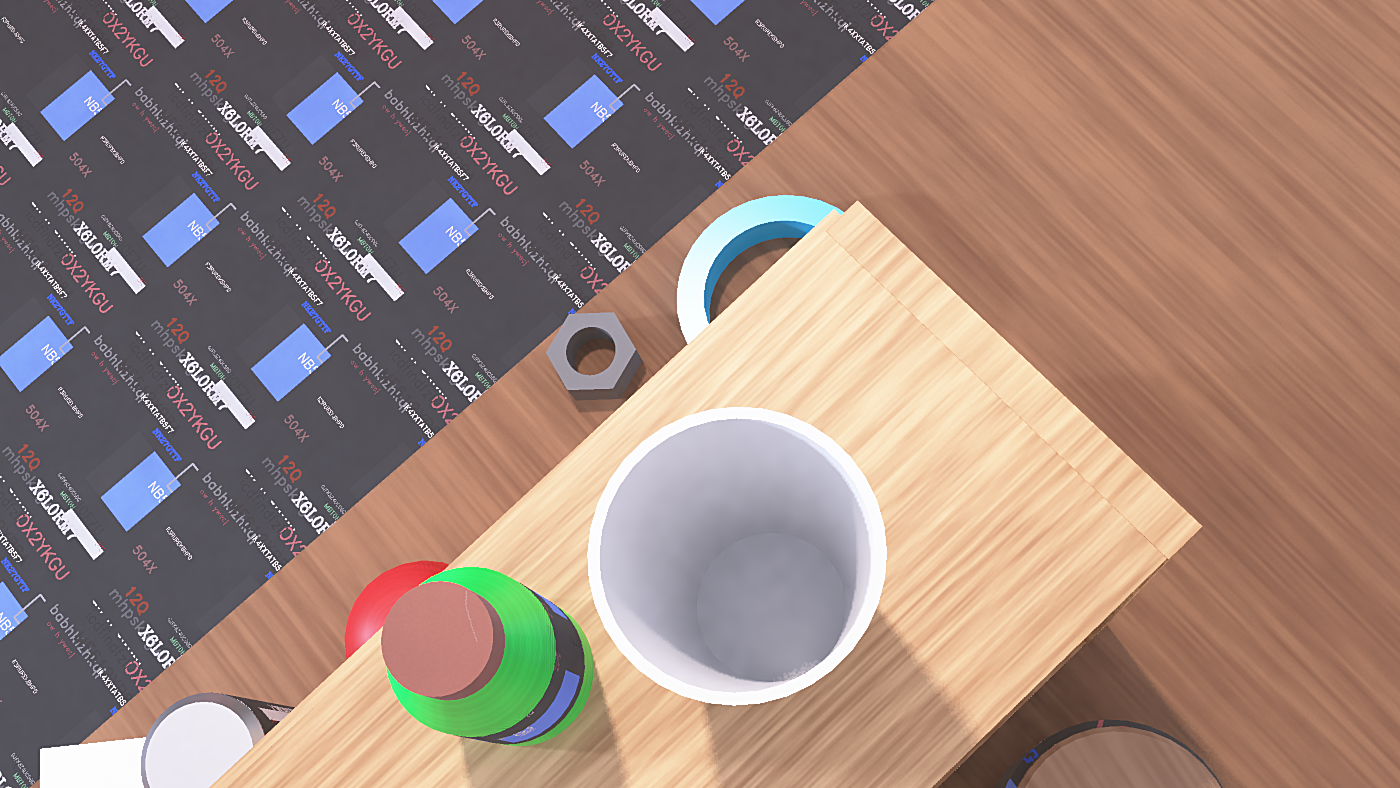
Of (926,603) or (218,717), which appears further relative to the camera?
(218,717)

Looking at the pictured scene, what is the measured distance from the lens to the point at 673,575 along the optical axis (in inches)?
19.08

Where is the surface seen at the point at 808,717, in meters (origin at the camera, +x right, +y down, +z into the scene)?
(0.033, 0.099, 0.505)

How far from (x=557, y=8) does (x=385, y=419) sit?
525mm

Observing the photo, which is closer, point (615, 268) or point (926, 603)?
point (926, 603)

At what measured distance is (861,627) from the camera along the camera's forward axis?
0.40m

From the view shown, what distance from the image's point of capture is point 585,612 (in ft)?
1.71

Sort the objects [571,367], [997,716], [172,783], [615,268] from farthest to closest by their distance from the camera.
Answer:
1. [615,268]
2. [571,367]
3. [172,783]
4. [997,716]

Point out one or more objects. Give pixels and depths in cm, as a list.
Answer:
- nut (576, 339): 80.8 cm
- bottle (486, 658): 42.5 cm

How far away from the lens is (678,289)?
2.611 feet

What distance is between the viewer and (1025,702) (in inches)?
29.54

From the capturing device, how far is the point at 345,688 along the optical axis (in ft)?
1.73

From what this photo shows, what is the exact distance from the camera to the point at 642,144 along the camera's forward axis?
1.88 meters

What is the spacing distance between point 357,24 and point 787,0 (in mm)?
514

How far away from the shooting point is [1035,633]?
0.50 m

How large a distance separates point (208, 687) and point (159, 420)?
1136mm

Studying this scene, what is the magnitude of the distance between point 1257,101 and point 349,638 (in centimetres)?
50.5

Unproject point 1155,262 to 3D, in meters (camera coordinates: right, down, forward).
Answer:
(0.220, -0.063, 0.794)
